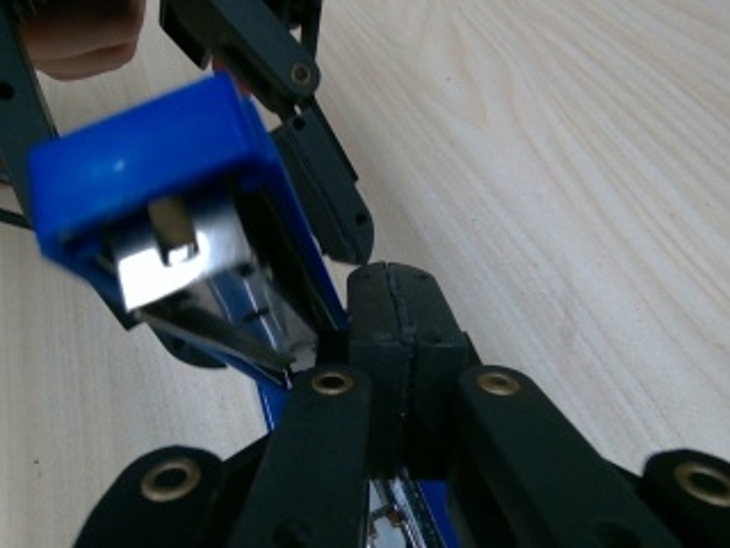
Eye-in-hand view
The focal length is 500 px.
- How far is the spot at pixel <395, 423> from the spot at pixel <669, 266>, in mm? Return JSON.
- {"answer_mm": 145}
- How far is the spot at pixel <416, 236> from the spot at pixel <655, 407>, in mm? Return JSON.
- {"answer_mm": 99}
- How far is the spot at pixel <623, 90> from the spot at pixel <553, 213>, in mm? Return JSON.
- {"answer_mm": 72}
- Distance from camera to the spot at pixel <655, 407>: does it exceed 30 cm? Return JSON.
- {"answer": false}
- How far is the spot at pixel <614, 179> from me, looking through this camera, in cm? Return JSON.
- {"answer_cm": 19.8}
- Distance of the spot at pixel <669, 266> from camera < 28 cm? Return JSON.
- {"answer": true}
